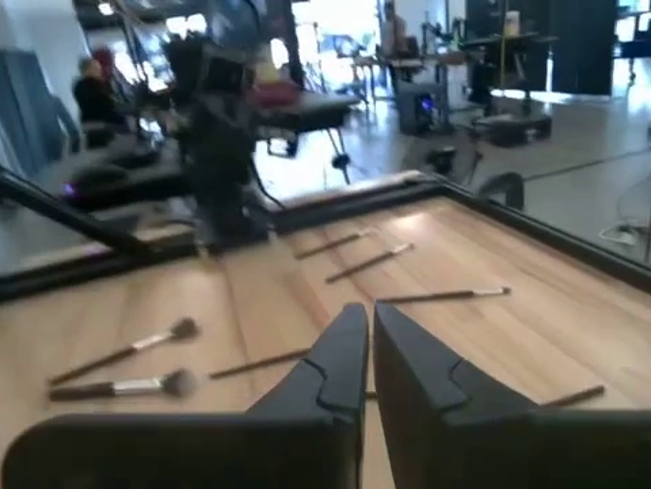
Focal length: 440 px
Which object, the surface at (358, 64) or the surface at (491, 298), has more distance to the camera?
the surface at (358, 64)
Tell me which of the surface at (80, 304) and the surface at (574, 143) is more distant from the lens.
the surface at (574, 143)
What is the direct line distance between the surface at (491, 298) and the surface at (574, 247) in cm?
14 cm
